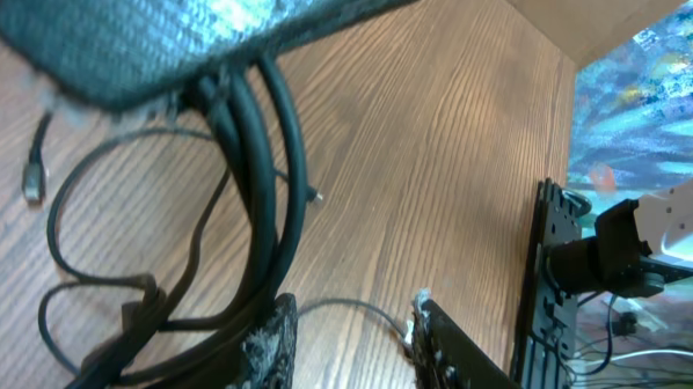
How far to the side of the end effector does the small plug located at x=33, y=175 lie?
a: left by 0.248 m
b: right by 0.248 m
a
